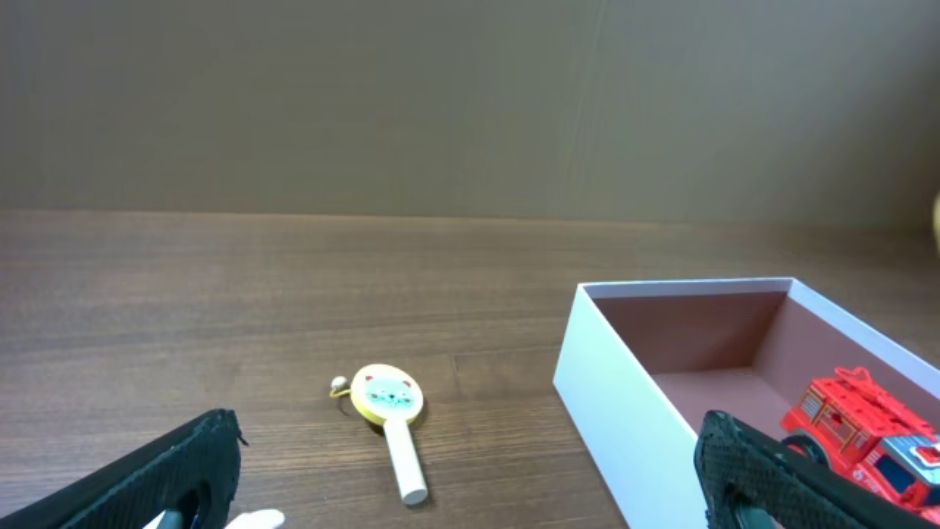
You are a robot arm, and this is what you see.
Question: side-to-side offset of the red plastic toy truck from fingertips
I need it in mm. Digits only. Count right as positive.
Answer: 221

Question: please estimate depth for the red plastic toy truck
I need it in mm. Digits only.
Answer: 273

Question: Camera-to-white container at 683,347 range, in mm? Digits only.
Answer: 380

Question: Looking at the image, how far left or right of the fingertips is the white container at 683,347, in mm? Digits only. Positive means right.
Answer: 169

